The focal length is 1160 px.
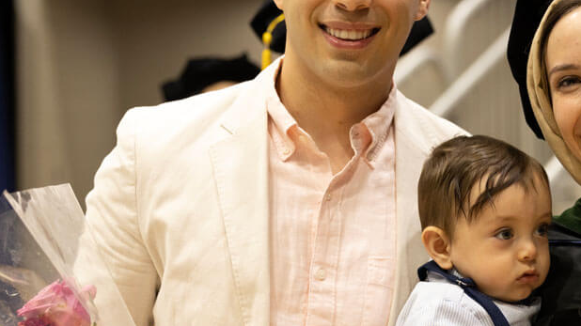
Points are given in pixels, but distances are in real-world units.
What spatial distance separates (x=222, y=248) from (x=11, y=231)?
339 millimetres

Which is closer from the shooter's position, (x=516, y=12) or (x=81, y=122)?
(x=516, y=12)

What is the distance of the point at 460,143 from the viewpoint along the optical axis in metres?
1.91

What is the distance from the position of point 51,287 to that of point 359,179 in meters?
0.56

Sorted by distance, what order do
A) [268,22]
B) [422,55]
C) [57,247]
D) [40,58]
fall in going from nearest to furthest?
[57,247] → [268,22] → [422,55] → [40,58]

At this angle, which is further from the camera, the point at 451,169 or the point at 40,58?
the point at 40,58

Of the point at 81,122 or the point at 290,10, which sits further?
the point at 81,122

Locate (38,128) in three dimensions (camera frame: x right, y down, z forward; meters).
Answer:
(-2.25, -0.31, 10.47)

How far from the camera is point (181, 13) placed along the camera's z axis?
12.0 m

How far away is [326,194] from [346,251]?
0.10 meters

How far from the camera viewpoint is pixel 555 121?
1.89 meters

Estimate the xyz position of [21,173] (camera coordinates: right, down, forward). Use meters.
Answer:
(-2.42, 0.10, 10.56)

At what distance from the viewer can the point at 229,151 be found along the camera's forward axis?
1.99 meters

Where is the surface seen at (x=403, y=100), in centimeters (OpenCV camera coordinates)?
(21, -11, 214)

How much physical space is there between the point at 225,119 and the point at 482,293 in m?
0.55

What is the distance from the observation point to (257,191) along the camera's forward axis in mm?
1948

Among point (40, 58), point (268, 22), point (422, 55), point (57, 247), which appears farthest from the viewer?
point (40, 58)

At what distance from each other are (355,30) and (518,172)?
35 cm

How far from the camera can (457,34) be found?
4948 millimetres

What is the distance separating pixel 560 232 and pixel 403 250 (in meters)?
0.27

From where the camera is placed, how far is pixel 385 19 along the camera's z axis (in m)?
1.90

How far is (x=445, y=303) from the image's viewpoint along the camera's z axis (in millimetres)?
1789

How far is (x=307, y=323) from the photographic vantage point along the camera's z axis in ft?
6.22
